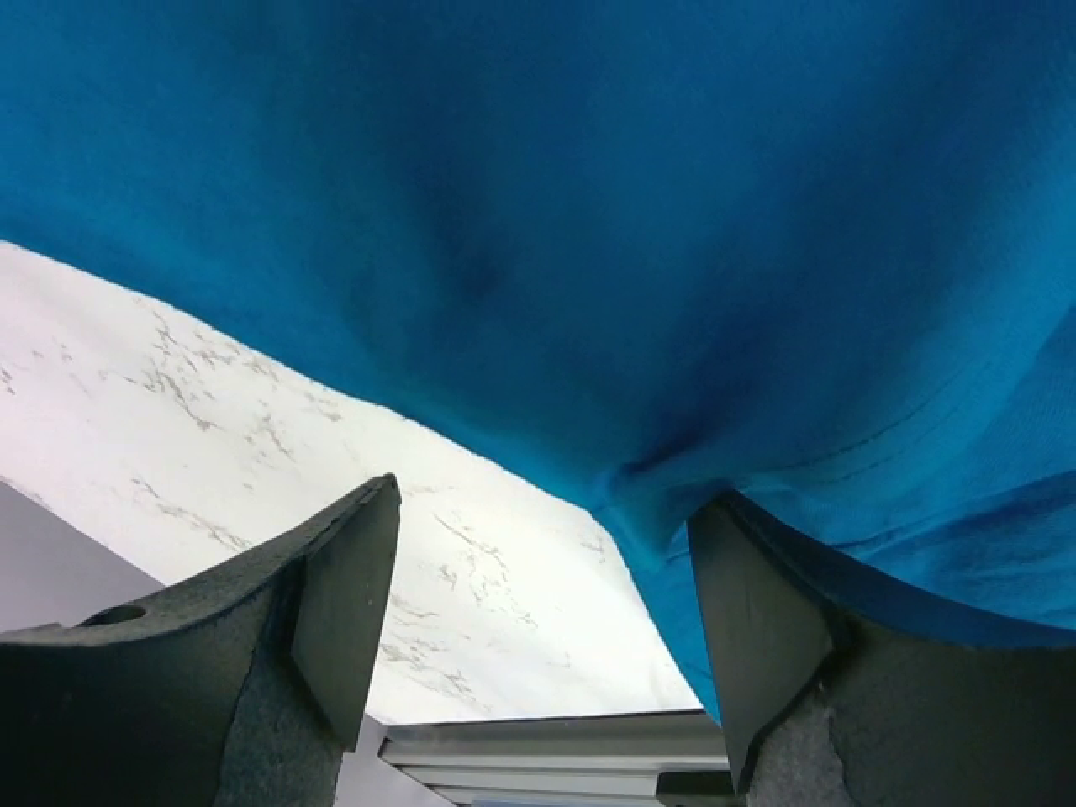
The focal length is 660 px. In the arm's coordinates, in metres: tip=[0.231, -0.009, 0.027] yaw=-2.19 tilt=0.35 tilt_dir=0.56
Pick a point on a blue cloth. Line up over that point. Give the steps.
Blue cloth: pixel (669, 253)
Spot straight below the gripper: (540, 488)
Offset right in the picture ~ 0.022 m
Offset up in the picture ~ 0.062 m
Picture right, in the arm's axes = (cos(yaw), sin(yaw)) = (cos(-2.19), sin(-2.19)) = (-0.580, -0.814)
Picture up, in the arm's axes = (-sin(yaw), cos(yaw)) = (0.814, -0.580)
Move = offset right * picture right + offset up * picture up = 0.022 * (-0.580, -0.814) + 0.062 * (0.814, -0.580) = (0.038, -0.054) m
New position = tip + move = (0.231, -0.009) + (0.038, -0.054) = (0.269, -0.063) m
Length of the move = sqrt(0.038**2 + (-0.054)**2) = 0.066 m
Lined up before the move (within 0.02 m)? 0.066 >= 0.02, so no
